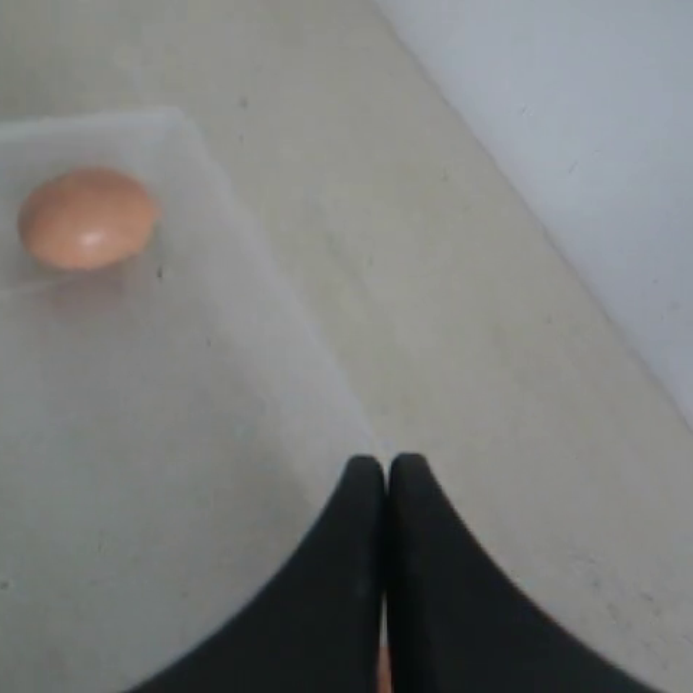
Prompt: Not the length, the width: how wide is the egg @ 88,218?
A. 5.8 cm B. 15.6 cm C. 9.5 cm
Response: A.

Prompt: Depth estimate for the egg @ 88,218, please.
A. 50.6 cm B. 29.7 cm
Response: B.

